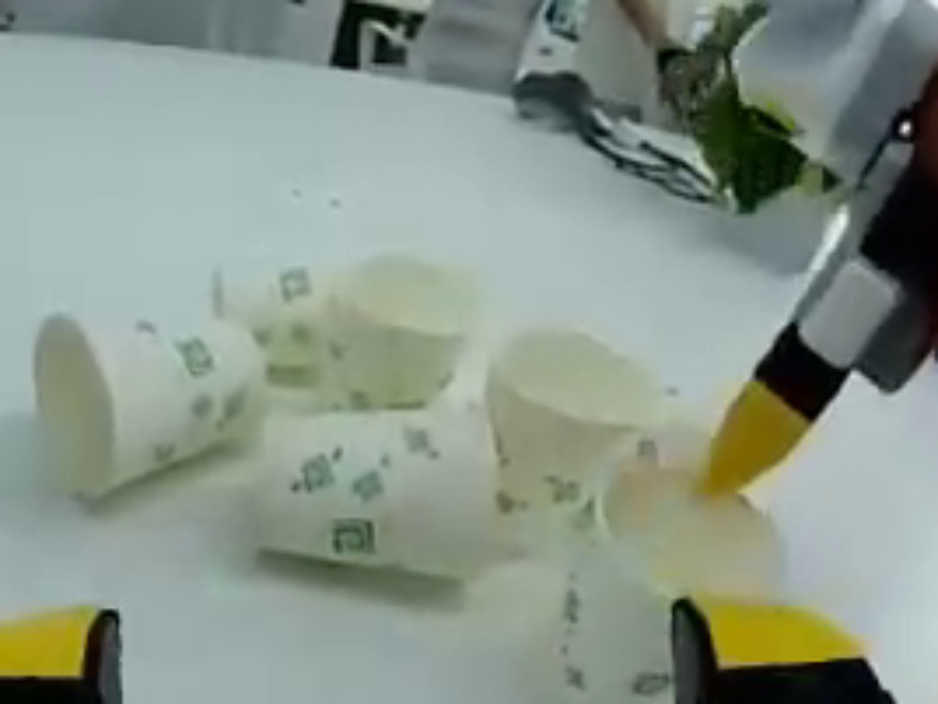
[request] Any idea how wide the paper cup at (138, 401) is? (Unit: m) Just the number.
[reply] 0.059
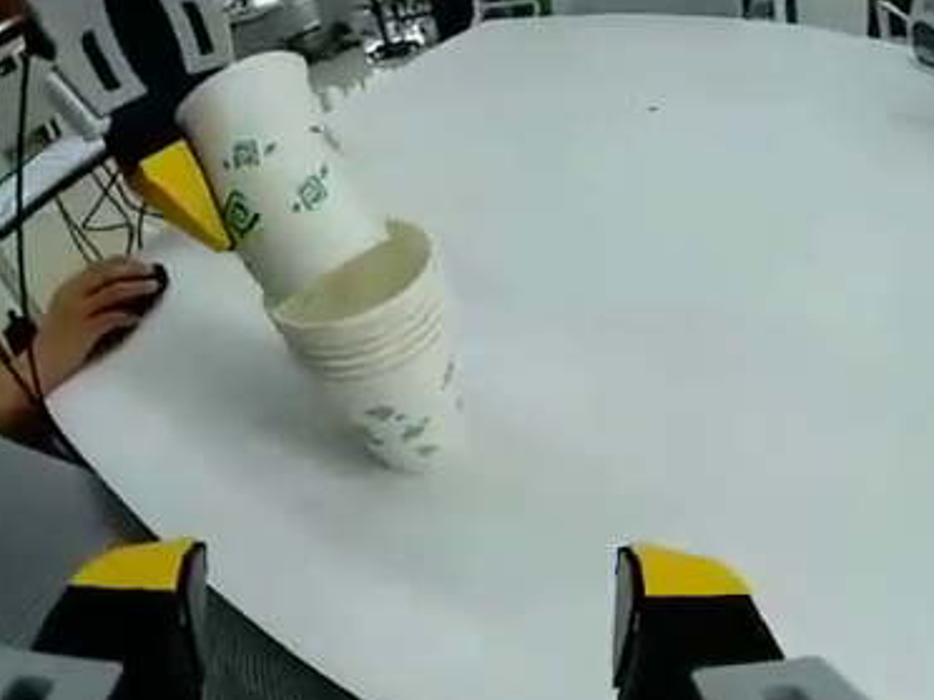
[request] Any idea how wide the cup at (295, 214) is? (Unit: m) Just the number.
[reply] 0.049
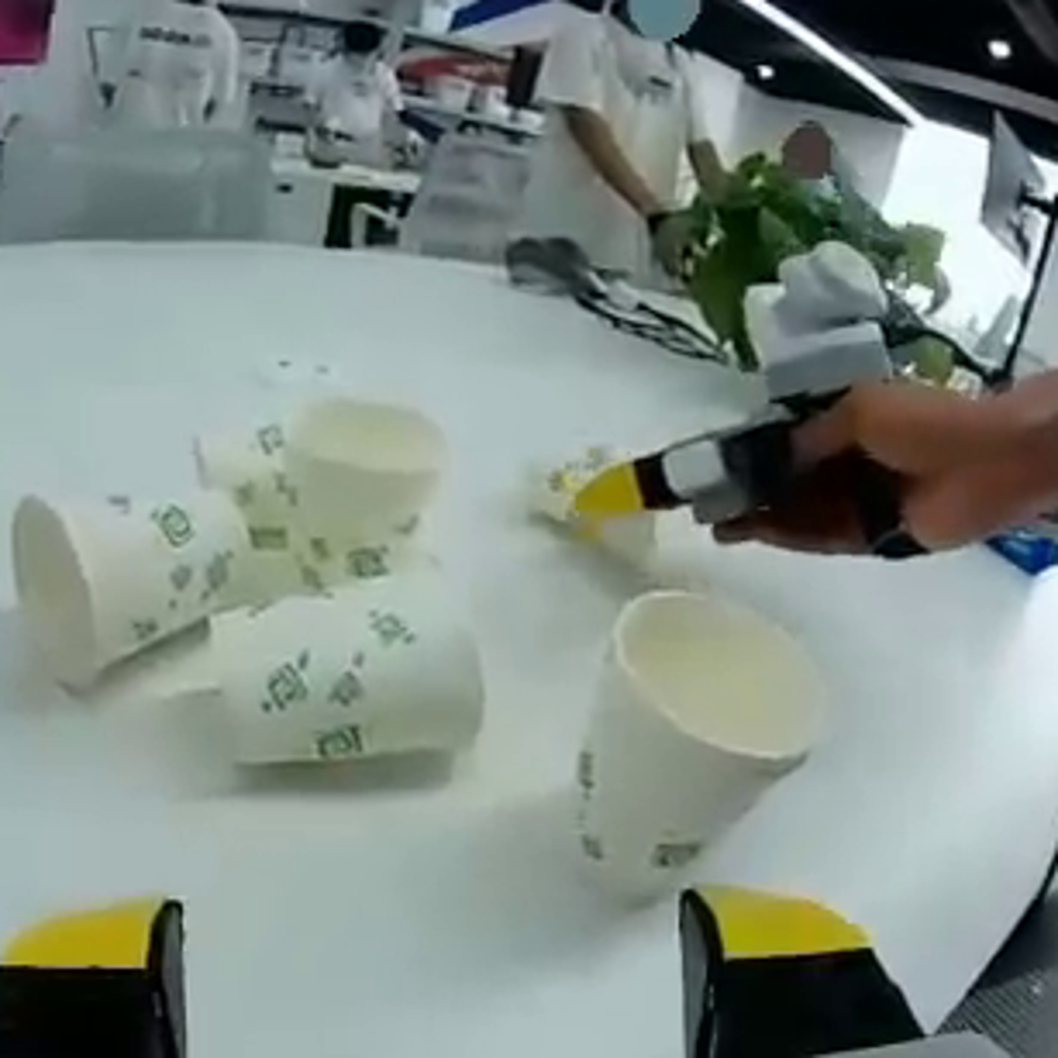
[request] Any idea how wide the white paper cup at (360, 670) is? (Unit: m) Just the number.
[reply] 0.057
